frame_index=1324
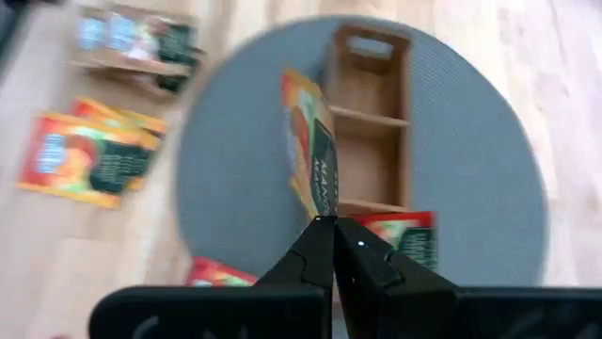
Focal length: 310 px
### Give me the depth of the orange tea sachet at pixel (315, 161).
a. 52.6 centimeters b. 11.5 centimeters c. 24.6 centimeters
b

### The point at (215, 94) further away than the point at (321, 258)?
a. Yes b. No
a

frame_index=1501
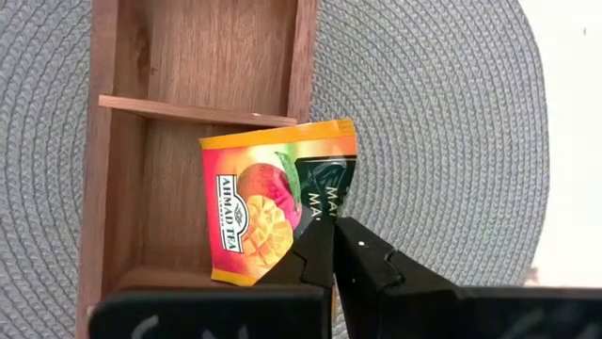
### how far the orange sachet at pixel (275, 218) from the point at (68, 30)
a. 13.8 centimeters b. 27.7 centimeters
a

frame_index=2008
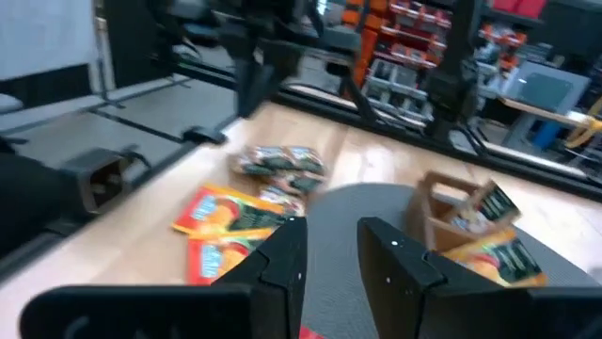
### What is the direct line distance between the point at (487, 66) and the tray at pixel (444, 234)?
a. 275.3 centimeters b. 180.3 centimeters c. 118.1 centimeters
b

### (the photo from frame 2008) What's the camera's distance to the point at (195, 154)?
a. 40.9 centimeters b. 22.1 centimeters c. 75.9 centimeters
a

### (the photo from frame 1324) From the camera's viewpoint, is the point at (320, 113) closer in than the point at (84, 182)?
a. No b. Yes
b

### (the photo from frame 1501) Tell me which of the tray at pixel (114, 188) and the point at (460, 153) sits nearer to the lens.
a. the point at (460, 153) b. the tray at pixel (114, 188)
b

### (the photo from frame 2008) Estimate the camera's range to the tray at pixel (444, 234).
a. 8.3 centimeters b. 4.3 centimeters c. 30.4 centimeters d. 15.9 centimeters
c

